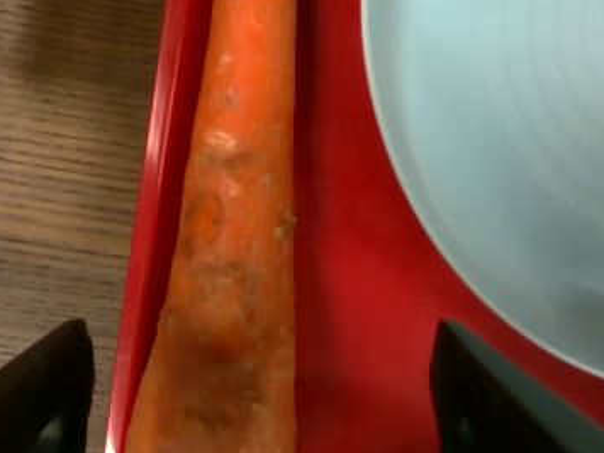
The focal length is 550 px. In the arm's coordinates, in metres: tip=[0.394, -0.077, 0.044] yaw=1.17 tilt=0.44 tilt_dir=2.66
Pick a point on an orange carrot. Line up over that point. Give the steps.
Orange carrot: pixel (216, 409)
Where the gripper would land: (258, 310)
Offset right in the image ≈ -0.008 m
Offset up in the image ≈ -0.020 m
Image right, in the arm's axes = (cos(yaw), sin(yaw)) = (cos(1.17), sin(1.17)) = (0.390, 0.921)
Image up, in the arm's axes = (-sin(yaw), cos(yaw)) = (-0.921, 0.390)
Move = offset right · image right + offset up · image up = -0.008 · (0.390, 0.921) + (-0.020) · (-0.921, 0.390) = (0.015, -0.015) m
New position = tip + move = (0.394, -0.077) + (0.015, -0.015) = (0.409, -0.092) m
Distance to move = √(0.015² + (-0.015)²) = 0.021 m
Lined up already (within 0.02 m)? 0.021 ≥ 0.02, so no
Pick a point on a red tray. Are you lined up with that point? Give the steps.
Red tray: pixel (380, 287)
Where the gripper would land: (258, 310)
Offset right in the image ≈ 0.033 m
Offset up in the image ≈ -0.002 m
Image right, in the arm's axes = (cos(yaw), sin(yaw)) = (cos(1.17), sin(1.17)) = (0.390, 0.921)
Image up, in the arm's axes = (-sin(yaw), cos(yaw)) = (-0.921, 0.390)
Move = offset right · image right + offset up · image up = 0.033 · (0.390, 0.921) + (-0.002) · (-0.921, 0.390) = (0.015, 0.030) m
New position = tip + move = (0.394, -0.077) + (0.015, 0.030) = (0.409, -0.047) m
Distance to move = √(0.015² + 0.030²) = 0.034 m
Lined up (within 0.02 m)? 0.034 ≥ 0.02, so no
